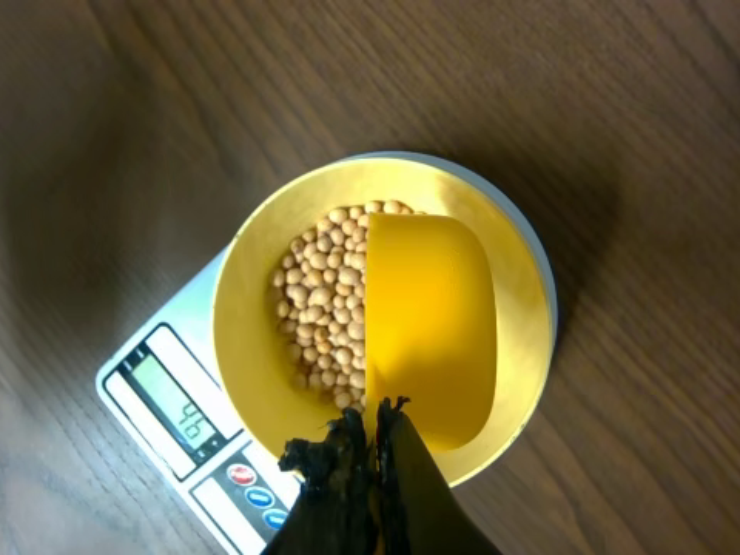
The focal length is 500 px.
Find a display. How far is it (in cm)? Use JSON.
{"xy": [195, 429], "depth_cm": 25.3}
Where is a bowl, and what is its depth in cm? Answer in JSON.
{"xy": [284, 413], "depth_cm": 19.7}
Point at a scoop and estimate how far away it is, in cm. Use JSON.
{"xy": [430, 322], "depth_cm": 11.5}
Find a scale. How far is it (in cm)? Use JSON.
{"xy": [161, 390], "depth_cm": 25.4}
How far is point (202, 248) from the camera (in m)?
0.265
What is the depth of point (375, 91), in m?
0.249
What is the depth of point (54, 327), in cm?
27.8
